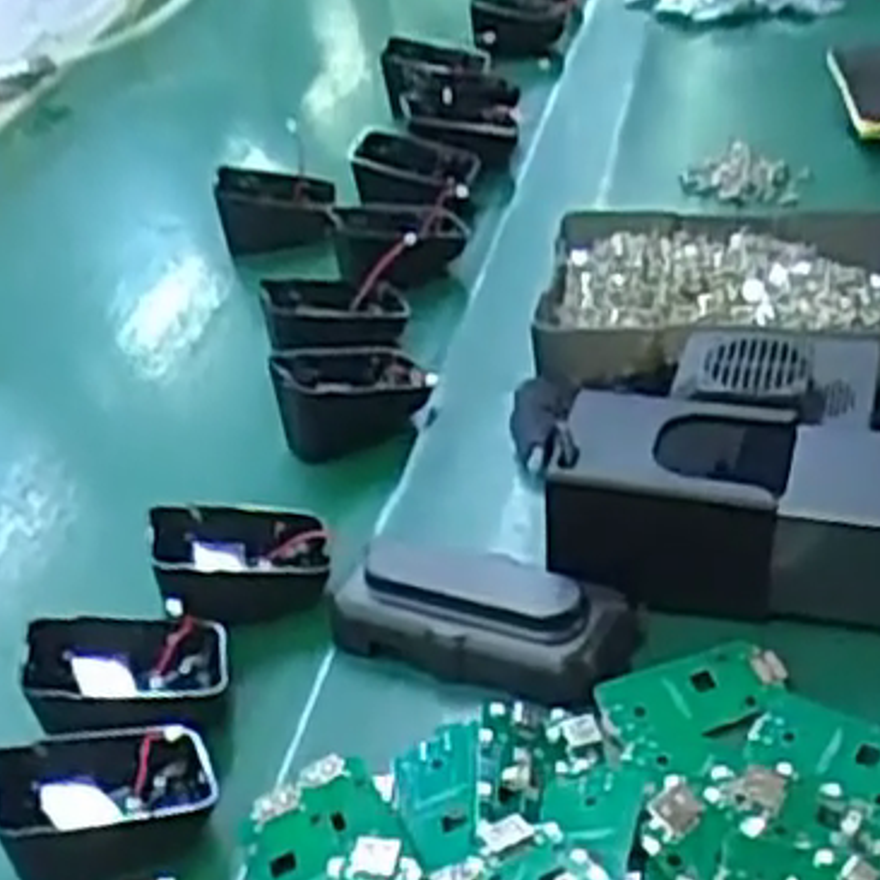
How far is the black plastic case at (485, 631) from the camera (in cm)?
51.6
